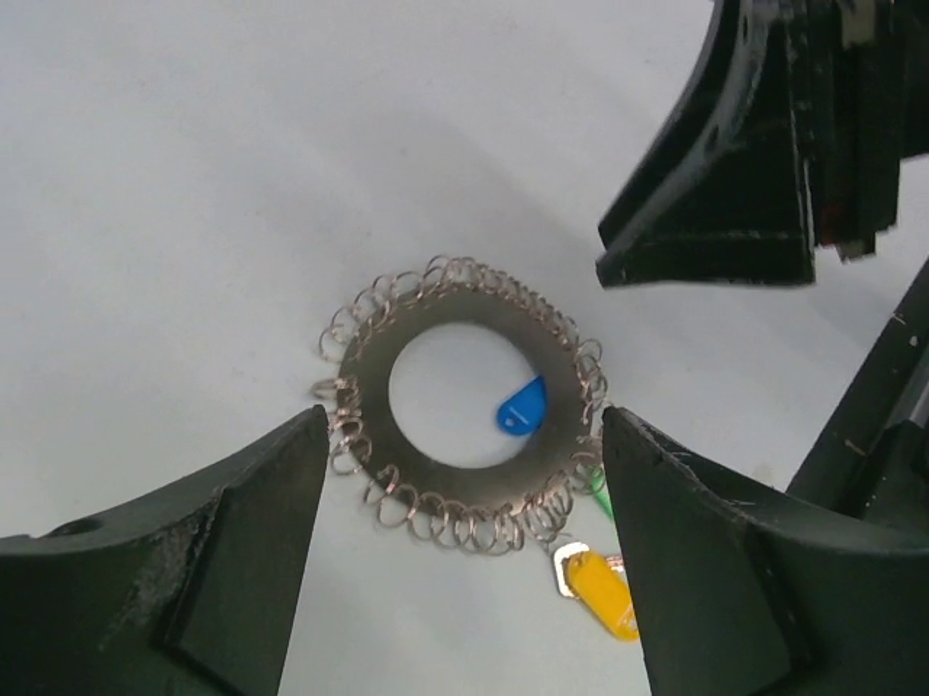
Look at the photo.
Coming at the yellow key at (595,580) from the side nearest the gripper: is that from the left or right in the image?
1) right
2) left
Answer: 2) left
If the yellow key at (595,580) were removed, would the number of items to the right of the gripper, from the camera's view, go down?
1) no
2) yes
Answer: 2) yes
